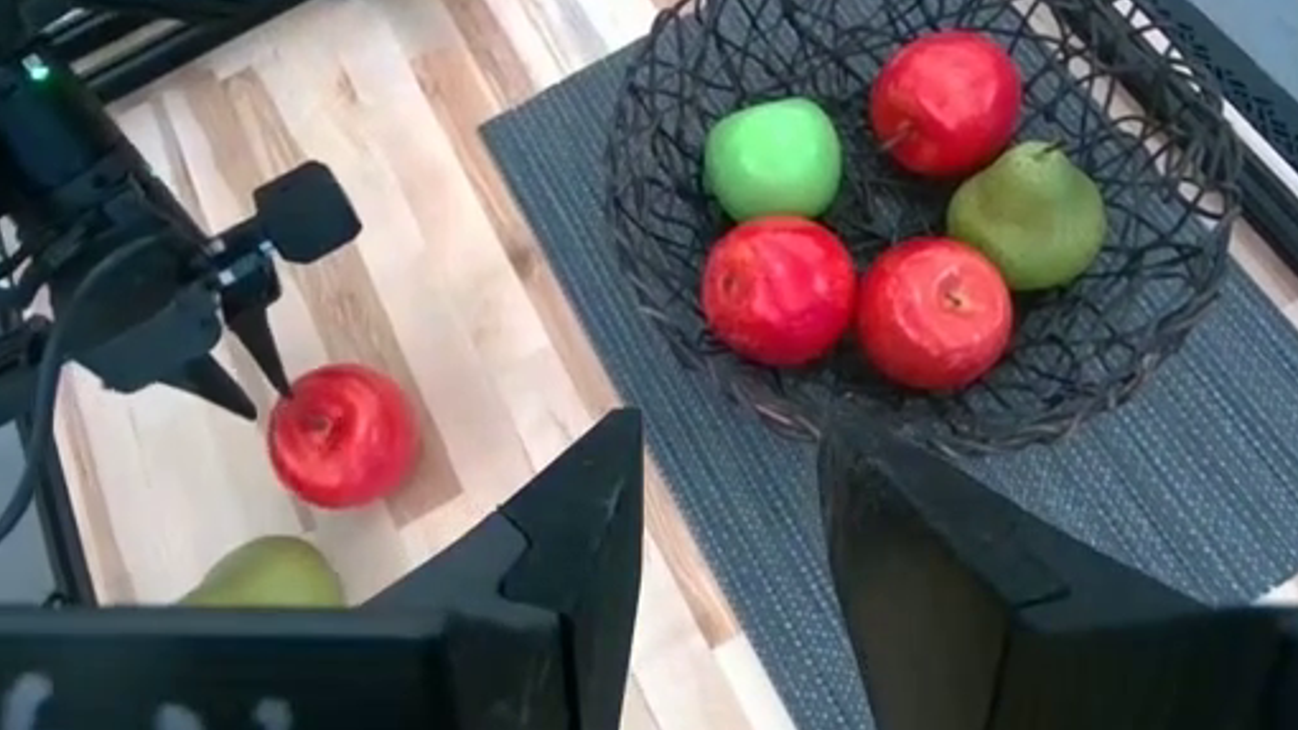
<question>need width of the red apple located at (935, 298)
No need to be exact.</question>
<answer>8 centimeters</answer>
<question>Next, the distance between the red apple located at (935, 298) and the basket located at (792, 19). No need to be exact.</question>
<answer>21 centimeters</answer>
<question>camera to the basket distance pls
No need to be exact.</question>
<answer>52 centimeters</answer>
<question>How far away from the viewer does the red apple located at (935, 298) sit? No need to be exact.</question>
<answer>42 centimeters</answer>
